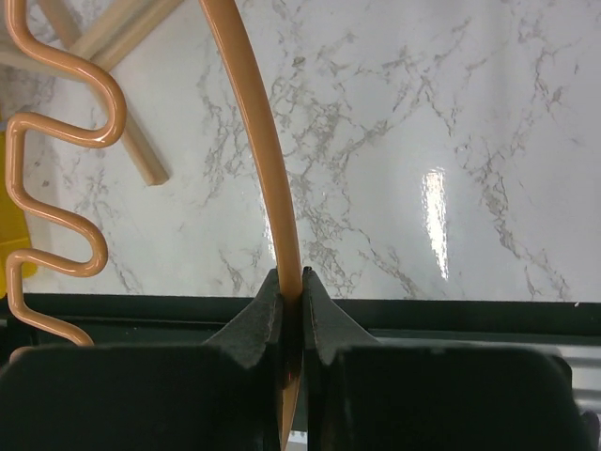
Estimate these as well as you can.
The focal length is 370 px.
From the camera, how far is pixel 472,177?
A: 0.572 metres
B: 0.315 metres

B

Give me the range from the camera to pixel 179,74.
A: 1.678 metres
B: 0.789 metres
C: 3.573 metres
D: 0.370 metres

D

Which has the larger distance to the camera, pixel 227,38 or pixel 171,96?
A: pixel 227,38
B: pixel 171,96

B

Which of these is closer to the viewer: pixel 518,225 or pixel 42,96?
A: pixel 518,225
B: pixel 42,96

A

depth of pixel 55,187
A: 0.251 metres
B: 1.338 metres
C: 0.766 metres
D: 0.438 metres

D

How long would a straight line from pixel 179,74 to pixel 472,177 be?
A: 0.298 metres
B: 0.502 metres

A

